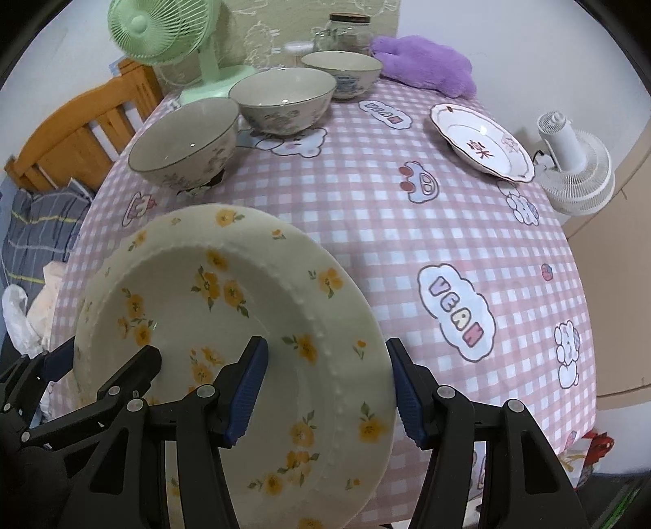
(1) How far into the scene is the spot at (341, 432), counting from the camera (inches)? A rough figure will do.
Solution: roughly 3 inches
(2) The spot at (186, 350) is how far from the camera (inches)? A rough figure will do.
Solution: roughly 5 inches
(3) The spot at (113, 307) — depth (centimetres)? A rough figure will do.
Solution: roughly 12 centimetres
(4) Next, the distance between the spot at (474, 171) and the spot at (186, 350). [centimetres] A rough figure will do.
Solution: roughly 37 centimetres
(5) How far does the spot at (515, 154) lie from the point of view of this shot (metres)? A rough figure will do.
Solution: roughly 0.27 metres
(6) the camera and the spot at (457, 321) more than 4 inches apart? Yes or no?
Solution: yes
